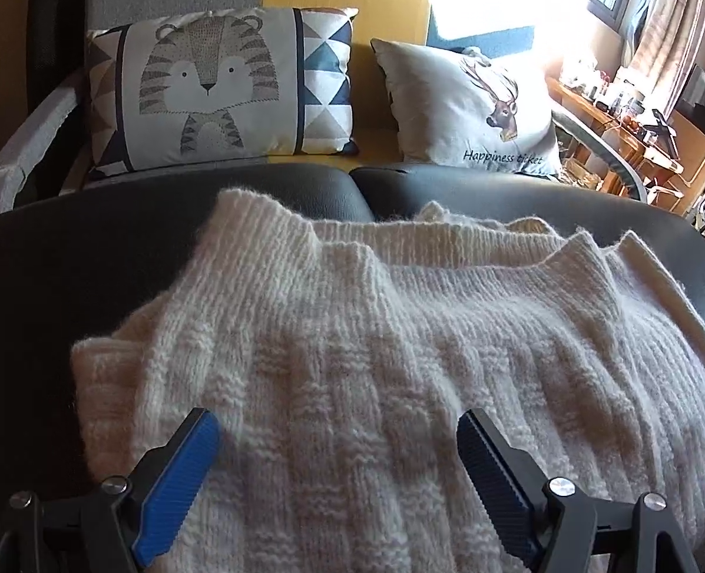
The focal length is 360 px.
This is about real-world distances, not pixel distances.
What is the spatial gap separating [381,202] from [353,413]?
20.4cm

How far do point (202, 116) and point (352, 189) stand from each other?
41.3cm

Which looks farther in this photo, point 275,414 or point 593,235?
point 593,235

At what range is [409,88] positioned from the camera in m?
0.648

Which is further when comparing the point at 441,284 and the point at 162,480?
the point at 441,284

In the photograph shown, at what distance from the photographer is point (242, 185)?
268mm

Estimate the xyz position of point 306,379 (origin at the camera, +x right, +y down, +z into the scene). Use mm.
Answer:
(-16, 33, 126)

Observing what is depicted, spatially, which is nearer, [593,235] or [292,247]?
[292,247]

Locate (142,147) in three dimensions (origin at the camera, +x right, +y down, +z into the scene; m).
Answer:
(-0.362, -0.250, 0.521)

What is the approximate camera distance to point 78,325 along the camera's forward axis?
163 millimetres

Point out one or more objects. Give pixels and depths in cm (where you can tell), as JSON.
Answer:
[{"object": "sweater", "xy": [374, 371], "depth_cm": 12.9}, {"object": "cluttered desk", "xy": [633, 129]}]

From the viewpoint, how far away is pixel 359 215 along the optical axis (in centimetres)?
26.8

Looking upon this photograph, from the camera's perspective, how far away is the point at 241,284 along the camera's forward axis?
5.87 inches

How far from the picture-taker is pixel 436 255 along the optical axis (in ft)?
0.632

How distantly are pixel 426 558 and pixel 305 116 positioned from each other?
0.656m

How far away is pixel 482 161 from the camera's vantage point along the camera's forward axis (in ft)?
2.353

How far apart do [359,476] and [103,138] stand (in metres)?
0.674

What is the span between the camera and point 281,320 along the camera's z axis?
14.4cm
